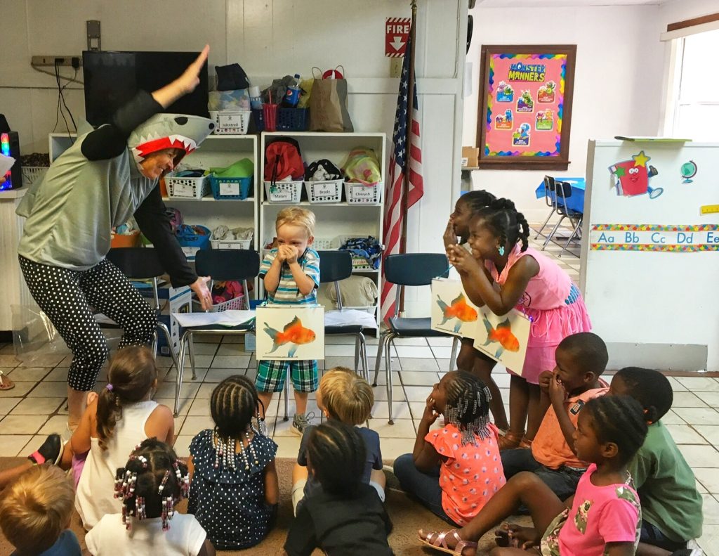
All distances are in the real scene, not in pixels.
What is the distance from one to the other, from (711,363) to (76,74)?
14.8 ft

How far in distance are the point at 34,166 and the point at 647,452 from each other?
4.27m

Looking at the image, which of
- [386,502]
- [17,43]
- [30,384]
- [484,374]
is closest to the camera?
[386,502]

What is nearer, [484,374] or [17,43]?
[484,374]

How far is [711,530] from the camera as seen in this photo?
254cm

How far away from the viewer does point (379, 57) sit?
484 centimetres

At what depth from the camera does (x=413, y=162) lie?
4.82 metres

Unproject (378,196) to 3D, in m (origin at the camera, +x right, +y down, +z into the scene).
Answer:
(0.13, -0.54, 4.64)

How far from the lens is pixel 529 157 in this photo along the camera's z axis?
944 centimetres

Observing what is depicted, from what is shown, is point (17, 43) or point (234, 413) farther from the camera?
point (17, 43)

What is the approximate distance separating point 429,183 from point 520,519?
2.88 meters

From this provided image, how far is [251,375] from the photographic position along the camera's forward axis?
13.4 ft

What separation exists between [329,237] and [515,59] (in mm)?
5325

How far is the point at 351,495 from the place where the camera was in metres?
1.81

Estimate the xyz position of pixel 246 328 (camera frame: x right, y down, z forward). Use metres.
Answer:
(-0.56, 0.25, 3.46)

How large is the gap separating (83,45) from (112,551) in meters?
3.96

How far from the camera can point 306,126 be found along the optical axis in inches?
185

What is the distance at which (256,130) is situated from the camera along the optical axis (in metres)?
4.70

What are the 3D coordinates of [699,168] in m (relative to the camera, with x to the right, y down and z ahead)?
(1.88, -0.61, 3.85)

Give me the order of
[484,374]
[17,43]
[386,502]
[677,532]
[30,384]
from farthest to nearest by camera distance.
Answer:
1. [17,43]
2. [30,384]
3. [484,374]
4. [386,502]
5. [677,532]

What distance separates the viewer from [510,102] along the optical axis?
9.26 meters

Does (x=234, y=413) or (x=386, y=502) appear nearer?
(x=234, y=413)

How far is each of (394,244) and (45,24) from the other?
111 inches
